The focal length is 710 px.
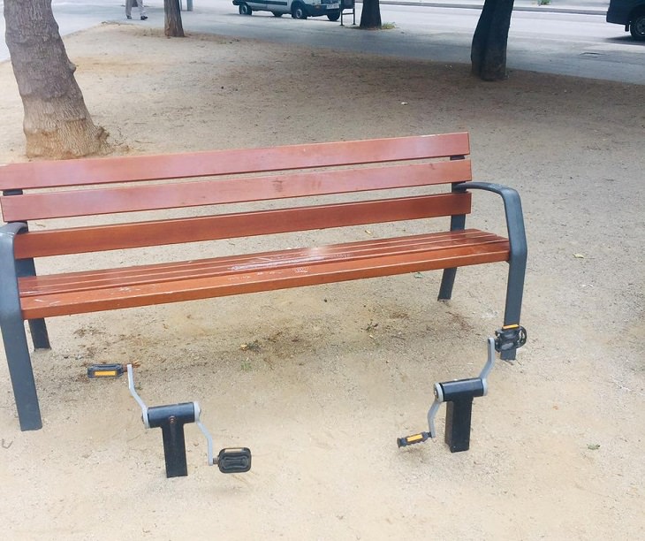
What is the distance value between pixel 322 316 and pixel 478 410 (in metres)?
1.14

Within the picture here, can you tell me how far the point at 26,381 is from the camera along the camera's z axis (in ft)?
9.35

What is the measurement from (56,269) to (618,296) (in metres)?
3.46

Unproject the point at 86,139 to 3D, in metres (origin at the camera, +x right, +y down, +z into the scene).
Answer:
(-2.25, -1.25, 6.74)

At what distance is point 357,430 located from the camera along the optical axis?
298 cm

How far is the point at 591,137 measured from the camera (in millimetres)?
7680

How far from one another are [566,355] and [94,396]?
2290 millimetres

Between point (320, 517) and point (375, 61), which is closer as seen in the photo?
point (320, 517)

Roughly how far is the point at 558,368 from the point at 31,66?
5300 mm

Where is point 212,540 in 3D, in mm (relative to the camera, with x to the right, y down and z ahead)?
(-371, 911, 2391)

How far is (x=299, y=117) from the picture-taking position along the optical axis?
8539mm

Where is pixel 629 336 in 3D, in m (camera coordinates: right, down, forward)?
(1.62, 0.35, 3.73)

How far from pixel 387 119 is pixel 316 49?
7162 millimetres

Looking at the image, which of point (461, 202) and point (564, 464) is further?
point (461, 202)

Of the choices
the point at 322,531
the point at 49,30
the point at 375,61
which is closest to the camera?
the point at 322,531

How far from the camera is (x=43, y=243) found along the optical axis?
3215mm

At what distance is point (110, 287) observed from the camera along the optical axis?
2.94m

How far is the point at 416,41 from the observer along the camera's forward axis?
16.4 meters

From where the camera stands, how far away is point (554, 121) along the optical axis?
27.4ft

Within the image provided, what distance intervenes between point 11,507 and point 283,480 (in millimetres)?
982

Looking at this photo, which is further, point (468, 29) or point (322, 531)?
point (468, 29)

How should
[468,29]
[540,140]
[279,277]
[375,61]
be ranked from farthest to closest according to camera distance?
[468,29] > [375,61] > [540,140] > [279,277]

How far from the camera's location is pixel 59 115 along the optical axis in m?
6.54
